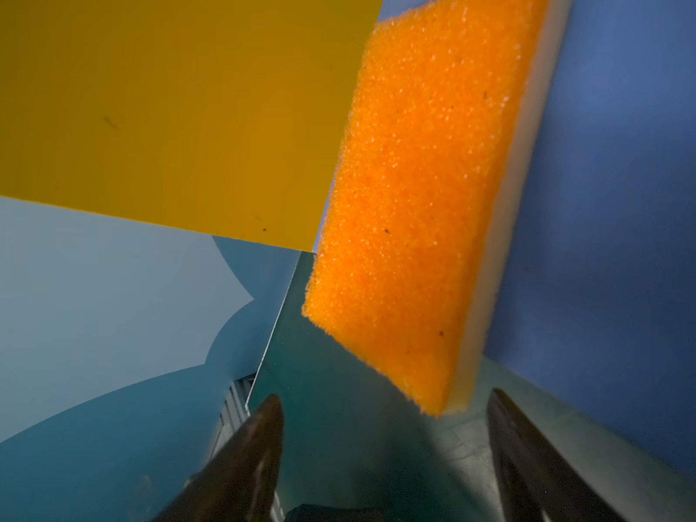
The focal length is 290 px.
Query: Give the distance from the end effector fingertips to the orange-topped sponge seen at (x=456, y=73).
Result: 3.9 in
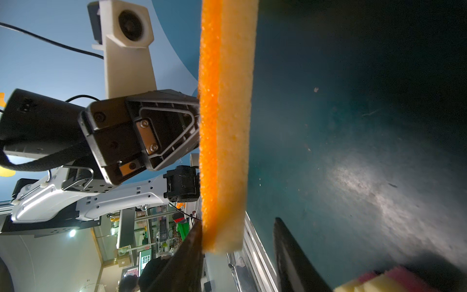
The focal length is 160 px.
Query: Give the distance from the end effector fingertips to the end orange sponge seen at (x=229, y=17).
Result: 4.0 in
